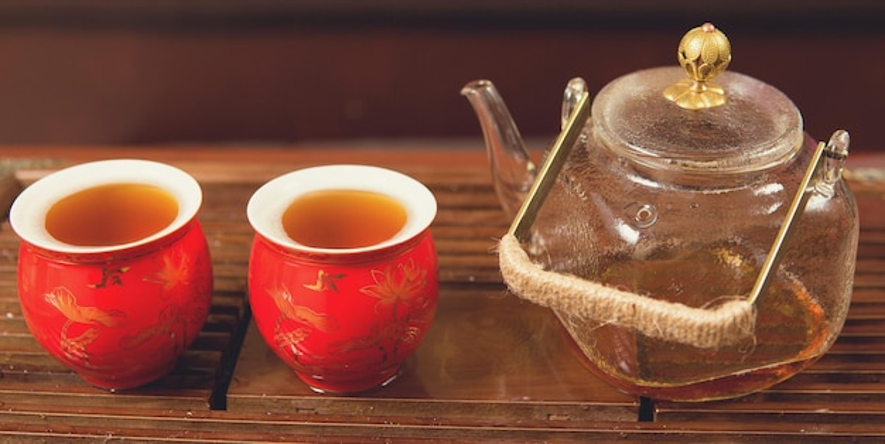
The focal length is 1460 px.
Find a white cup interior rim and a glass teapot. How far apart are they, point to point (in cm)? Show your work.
White cup interior rim: at (98, 177), depth ≈ 55.0 cm
Glass teapot: at (680, 228), depth ≈ 52.1 cm
Offset across the image ≈ 21.6 cm
Depth offset = 55.0 − 52.1 = 2.9 cm
Total distance = √(offset across the image² + depth offset²) = √(21.6² + 2.9²) = 21.8 cm
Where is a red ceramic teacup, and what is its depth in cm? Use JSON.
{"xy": [344, 273], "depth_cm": 50.8}
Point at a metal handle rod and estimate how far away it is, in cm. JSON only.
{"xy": [786, 226], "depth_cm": 49.6}
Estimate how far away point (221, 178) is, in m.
0.667
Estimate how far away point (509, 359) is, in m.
0.558
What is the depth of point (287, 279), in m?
0.513
